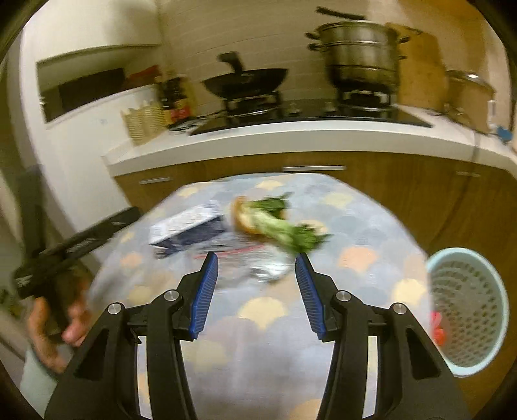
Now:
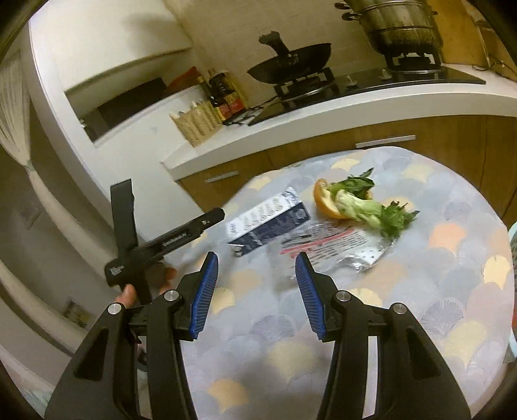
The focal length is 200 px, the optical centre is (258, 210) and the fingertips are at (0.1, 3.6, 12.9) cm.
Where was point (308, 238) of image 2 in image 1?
[221, 248]
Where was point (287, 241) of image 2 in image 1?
[202, 249]
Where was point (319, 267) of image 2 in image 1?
[228, 275]
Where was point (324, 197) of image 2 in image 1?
[240, 213]
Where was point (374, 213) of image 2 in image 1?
[284, 232]
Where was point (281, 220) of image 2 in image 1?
[200, 229]
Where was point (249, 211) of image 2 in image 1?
[173, 217]
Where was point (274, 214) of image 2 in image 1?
[194, 222]
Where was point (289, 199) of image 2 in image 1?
[211, 211]
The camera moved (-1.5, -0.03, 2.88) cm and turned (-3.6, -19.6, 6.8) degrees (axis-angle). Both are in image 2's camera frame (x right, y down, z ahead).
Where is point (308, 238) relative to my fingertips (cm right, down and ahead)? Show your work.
Same point in image 1: (221, 248)
Lens distortion: too large to triangulate
Estimated depth ≈ 26.4 cm
Right of the camera ≈ 6.8 cm
Down from the camera ≈ 3.8 cm
From the fingertips = (right, down, depth) - fingertips = (6.8, 3.8, 26.4) - (0.1, 3.6, 12.9) = (6.7, 0.2, 13.5) cm
Between the fingers? no
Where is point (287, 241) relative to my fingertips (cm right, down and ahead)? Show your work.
Same point in image 1: (202, 249)
Lens distortion: too large to triangulate
Estimated depth ≈ 26.7 cm
Right of the camera = (x - centre x) * depth / focal length = (287 - 258) * 26.7 / 200 = 3.9 cm
Down from the camera = (y - centre y) * depth / focal length = (241 - 210) * 26.7 / 200 = 4.1 cm
From the fingertips = (right, down, depth) - fingertips = (3.9, 4.1, 26.7) - (0.1, 3.6, 12.9) = (3.8, 0.5, 13.8) cm
Between the fingers? no
